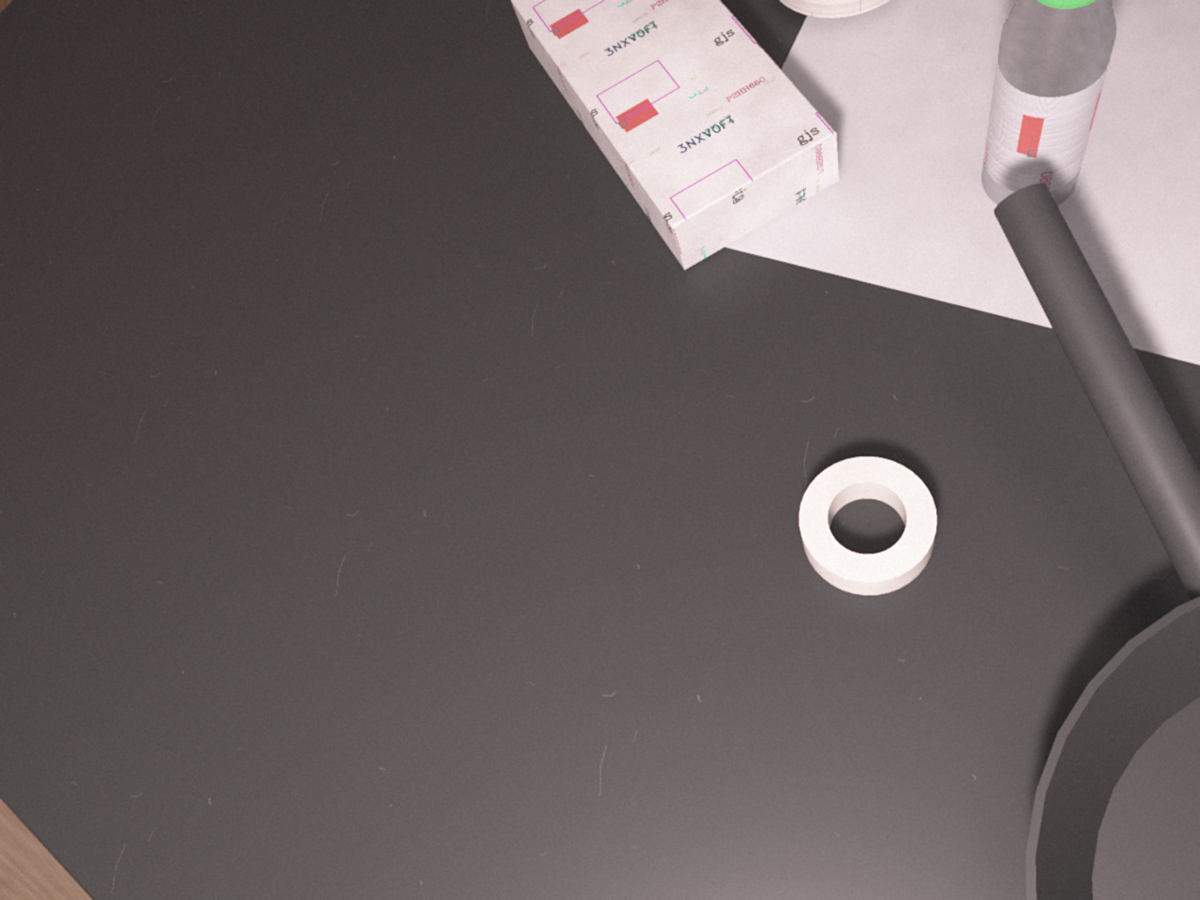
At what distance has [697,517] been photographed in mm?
466

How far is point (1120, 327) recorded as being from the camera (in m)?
0.393

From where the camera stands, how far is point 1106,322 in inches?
15.36

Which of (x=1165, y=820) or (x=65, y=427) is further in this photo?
(x=65, y=427)

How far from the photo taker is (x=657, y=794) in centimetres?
42.2

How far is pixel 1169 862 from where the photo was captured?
0.366m

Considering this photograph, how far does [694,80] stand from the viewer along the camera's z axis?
52.1 cm

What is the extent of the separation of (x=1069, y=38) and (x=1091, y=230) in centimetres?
10.9

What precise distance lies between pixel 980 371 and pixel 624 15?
26.7 centimetres

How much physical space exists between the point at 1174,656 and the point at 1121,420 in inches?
3.41

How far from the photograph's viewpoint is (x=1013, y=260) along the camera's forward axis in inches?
18.87

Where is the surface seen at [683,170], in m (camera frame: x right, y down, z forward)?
(0.040, -0.135, 0.500)

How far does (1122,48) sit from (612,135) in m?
0.256

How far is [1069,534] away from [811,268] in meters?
0.172

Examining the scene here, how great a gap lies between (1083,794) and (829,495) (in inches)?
5.70

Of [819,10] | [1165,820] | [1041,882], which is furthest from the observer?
[819,10]

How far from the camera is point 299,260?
1.925 ft

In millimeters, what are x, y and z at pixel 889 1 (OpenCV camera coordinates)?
(157, -243, 559)

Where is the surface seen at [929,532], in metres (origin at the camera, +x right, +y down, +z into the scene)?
(0.134, 0.033, 0.419)

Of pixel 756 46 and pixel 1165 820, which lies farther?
pixel 756 46

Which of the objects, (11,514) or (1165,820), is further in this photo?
(11,514)

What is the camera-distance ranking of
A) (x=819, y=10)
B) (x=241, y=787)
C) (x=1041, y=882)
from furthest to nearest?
(x=819, y=10) → (x=241, y=787) → (x=1041, y=882)

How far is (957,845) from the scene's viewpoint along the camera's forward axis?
1.274 ft
